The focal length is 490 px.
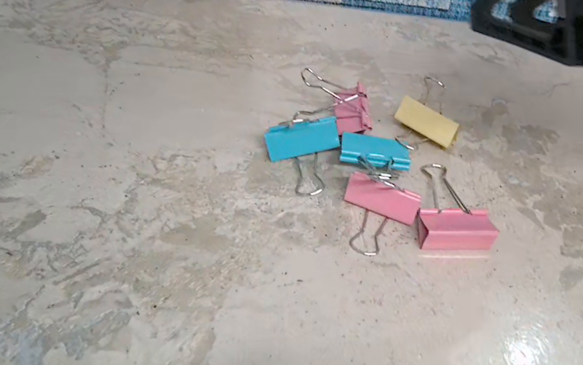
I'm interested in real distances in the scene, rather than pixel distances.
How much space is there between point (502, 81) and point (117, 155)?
34.0 centimetres

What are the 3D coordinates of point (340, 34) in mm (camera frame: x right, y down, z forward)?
(51, -135, 483)

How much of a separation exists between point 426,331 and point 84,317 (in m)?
0.18

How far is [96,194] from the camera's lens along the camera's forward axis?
333 millimetres

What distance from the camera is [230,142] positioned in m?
0.37

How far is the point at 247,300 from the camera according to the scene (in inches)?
11.18

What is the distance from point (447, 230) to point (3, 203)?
25.7 cm

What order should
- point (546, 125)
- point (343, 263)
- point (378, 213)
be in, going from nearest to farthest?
point (343, 263) < point (378, 213) < point (546, 125)

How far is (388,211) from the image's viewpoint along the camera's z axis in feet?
1.06

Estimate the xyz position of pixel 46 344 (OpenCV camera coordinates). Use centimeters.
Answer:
(-11.1, 7.3, 26.7)

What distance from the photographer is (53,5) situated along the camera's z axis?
0.47 meters

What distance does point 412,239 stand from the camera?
0.32 meters

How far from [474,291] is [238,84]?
0.793ft

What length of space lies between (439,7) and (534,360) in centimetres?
41.8

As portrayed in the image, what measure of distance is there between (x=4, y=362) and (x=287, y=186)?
16.9 cm

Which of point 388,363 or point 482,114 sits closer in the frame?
point 388,363

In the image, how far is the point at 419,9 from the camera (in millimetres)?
558

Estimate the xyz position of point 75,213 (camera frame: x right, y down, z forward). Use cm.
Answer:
(-11.8, 1.7, 32.2)

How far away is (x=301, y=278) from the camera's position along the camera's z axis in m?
0.29

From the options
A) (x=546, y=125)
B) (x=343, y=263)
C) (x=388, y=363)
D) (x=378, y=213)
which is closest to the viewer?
(x=388, y=363)

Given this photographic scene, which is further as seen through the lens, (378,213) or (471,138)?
(471,138)

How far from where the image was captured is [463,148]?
0.38 m

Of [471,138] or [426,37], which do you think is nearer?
[471,138]
